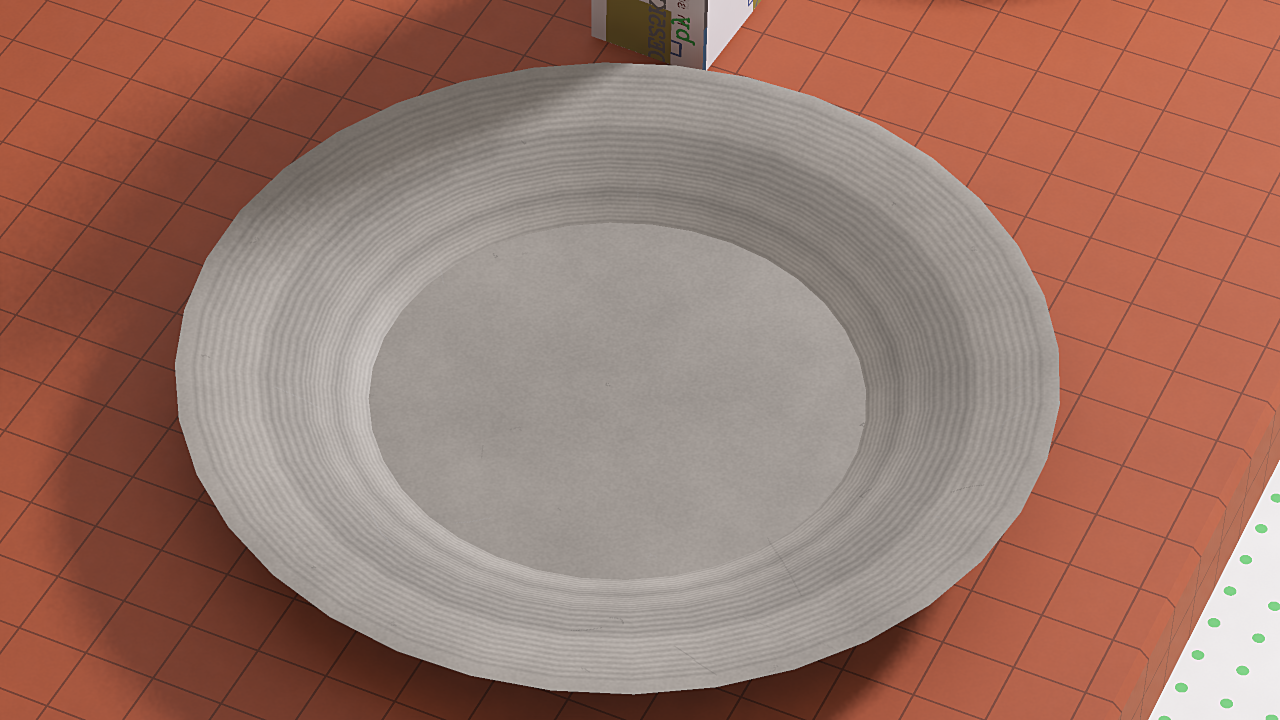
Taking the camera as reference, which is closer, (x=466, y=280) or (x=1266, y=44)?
(x=466, y=280)

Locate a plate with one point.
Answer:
(617,378)

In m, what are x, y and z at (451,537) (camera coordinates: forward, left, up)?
(0.919, 0.038, -0.036)

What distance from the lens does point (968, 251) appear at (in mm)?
967

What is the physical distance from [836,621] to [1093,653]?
5.4cm

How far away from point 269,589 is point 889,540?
12.6cm

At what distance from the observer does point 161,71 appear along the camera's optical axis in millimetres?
1025

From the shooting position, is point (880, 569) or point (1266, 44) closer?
point (880, 569)

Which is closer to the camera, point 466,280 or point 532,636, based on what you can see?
point 532,636

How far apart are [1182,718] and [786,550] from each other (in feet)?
2.767

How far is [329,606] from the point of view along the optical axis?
0.891 meters

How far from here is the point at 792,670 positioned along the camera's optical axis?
90.1 cm

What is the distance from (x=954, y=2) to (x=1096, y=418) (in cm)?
13.5

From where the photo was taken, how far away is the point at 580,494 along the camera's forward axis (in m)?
0.929

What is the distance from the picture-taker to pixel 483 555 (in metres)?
0.916

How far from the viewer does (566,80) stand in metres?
1.002

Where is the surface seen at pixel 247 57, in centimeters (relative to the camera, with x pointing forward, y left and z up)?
(102.9, 9.0, 6.9)

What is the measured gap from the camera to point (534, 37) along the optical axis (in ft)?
3.395
